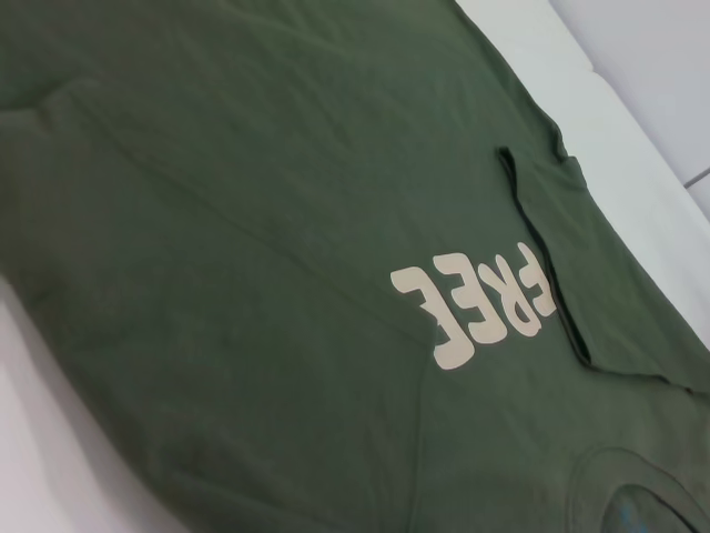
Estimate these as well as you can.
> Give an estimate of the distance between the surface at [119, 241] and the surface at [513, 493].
approx. 19.0 cm
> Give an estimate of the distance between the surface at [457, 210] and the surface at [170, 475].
approx. 25.4 cm
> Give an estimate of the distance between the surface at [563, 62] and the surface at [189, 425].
approx. 70.1 cm
